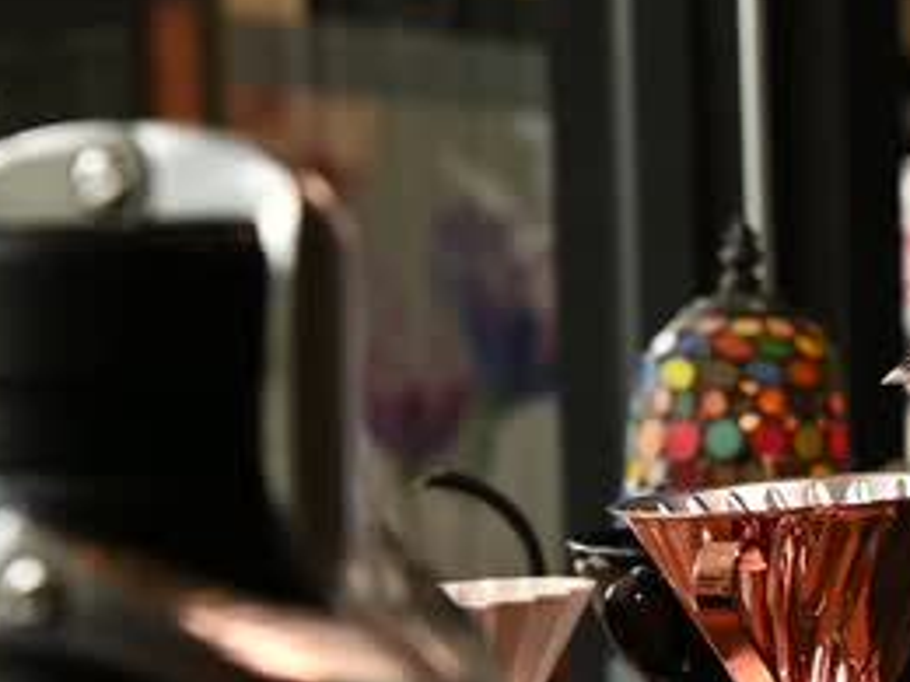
Question: How wide is the stained glass lamp, so I know how far to open the claw?
A) 0.10 meters B) 0.21 meters
Answer: A) 0.10 meters

Question: How far does the camera sit from the copper pour-over dripper?
A) 0.73 meters B) 1.30 meters C) 0.23 meters D) 0.41 meters
Answer: B) 1.30 meters

Question: Depth to the stained glass lamp, please.
A) 1.75 meters B) 0.86 meters
Answer: A) 1.75 meters

